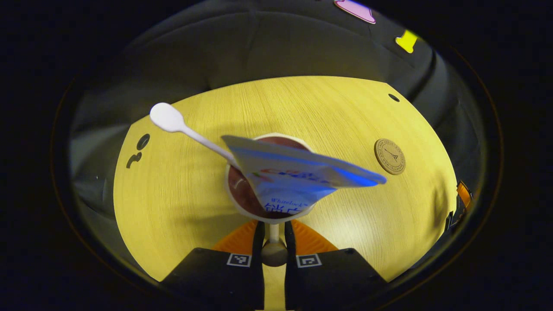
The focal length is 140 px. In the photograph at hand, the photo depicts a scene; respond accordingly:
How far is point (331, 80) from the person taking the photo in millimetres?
335

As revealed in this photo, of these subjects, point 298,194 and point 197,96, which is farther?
point 197,96

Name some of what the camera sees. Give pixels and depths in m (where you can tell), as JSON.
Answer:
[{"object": "white toothbrush", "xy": [190, 134]}, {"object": "white-and-blue toothpaste tube", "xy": [293, 176], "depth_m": 0.052}, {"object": "round brown coaster", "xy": [390, 150], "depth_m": 0.219}, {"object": "beige cup", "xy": [230, 188], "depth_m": 0.089}]

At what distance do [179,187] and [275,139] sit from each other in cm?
18.6

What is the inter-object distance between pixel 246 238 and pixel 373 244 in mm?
208

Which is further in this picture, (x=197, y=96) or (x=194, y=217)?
(x=197, y=96)

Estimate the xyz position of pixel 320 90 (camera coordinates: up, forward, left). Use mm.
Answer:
(200, 303, -115)

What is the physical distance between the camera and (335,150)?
0.719 ft

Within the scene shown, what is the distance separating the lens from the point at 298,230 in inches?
4.24

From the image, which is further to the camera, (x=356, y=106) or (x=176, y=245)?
(x=356, y=106)

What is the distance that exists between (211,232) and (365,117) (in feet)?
1.290

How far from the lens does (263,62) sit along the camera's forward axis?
253 mm

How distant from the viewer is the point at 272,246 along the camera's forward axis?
86 mm

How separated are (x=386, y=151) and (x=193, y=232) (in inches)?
15.11

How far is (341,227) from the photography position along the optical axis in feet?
0.524

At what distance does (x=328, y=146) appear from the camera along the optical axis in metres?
0.222

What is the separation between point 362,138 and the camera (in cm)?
23.3

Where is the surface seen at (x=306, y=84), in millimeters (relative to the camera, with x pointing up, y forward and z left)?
(226, 314, -84)
